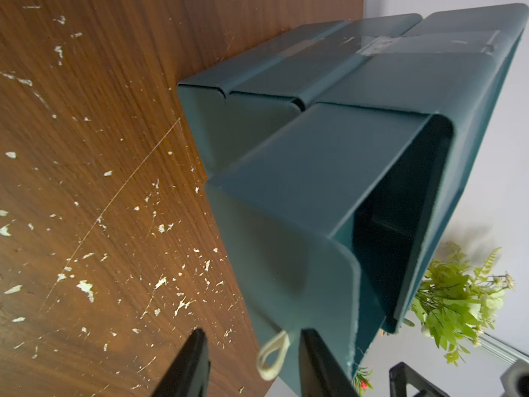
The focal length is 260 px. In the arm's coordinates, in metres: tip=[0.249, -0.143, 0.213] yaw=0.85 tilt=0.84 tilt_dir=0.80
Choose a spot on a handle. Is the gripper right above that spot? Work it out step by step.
Handle: pixel (270, 370)
Going straight down, the gripper lands at: (73, 171)
Error right in the image ≈ 0.020 m
Error up in the image ≈ -0.056 m
Image right, in the arm's axes = (cos(yaw), sin(yaw)) = (cos(0.85), sin(0.85)) = (0.660, 0.751)
Image up, in the arm's axes = (-sin(yaw), cos(yaw)) = (-0.751, 0.660)
Move = error right * image right + error up * image up = 0.020 * (0.660, 0.751) + (-0.056) * (-0.751, 0.660) = (0.055, -0.022) m
Goal = tip + move = (0.249, -0.143) + (0.055, -0.022) = (0.304, -0.165) m
Length of the move = sqrt(0.055^2 + (-0.022)^2) = 0.059 m
Lined up (within 0.02 m)? 0.059 >= 0.02, so no
